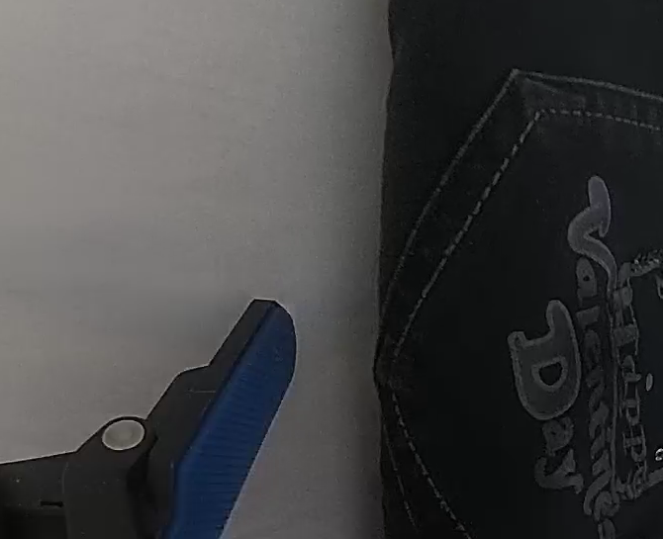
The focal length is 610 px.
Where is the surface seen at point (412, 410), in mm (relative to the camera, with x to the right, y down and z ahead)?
(17, 32, 133)

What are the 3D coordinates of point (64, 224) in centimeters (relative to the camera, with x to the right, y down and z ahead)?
(-6.2, -0.7, 13.1)

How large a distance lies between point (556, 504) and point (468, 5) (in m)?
0.119

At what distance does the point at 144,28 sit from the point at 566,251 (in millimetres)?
113

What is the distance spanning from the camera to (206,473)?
0.090m

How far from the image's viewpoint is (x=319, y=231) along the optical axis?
151 millimetres

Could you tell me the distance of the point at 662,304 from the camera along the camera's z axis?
5.66 inches

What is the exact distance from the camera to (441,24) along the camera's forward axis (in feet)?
0.426

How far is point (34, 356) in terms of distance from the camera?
128mm

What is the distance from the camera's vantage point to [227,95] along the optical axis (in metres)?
0.144

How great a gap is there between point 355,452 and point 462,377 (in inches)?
1.57

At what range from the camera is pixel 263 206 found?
0.480 feet

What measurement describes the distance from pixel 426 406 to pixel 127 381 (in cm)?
6.8

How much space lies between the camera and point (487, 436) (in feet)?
0.426

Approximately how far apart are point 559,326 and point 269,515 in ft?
0.277

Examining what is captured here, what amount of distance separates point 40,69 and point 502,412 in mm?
131

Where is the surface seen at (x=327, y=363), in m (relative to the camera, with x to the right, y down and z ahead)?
(-0.002, 0.023, 0.151)

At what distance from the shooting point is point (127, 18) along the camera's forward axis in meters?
0.136
